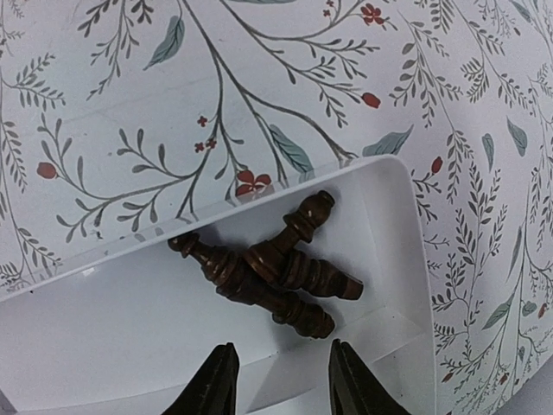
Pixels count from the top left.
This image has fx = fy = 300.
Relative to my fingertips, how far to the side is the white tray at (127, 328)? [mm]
Left: 70 millimetres

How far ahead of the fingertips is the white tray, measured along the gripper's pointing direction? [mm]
19 millimetres

